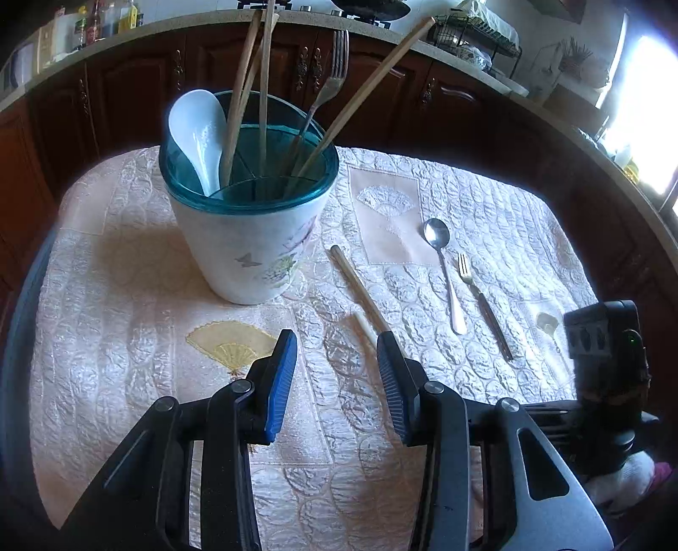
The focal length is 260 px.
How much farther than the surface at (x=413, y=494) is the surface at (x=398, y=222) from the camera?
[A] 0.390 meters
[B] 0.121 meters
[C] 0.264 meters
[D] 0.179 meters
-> D
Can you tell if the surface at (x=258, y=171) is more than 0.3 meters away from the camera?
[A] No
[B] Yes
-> A
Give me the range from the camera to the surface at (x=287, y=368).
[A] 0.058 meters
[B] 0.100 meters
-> B
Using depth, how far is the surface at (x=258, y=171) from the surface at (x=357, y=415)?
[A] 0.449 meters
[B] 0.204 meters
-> B
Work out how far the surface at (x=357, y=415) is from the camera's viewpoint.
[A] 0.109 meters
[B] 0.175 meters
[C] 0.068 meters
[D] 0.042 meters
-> B
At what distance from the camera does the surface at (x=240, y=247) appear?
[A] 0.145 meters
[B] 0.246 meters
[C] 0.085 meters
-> A
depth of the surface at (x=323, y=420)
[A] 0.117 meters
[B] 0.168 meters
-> B
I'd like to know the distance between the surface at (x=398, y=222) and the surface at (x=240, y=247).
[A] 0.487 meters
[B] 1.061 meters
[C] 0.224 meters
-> C
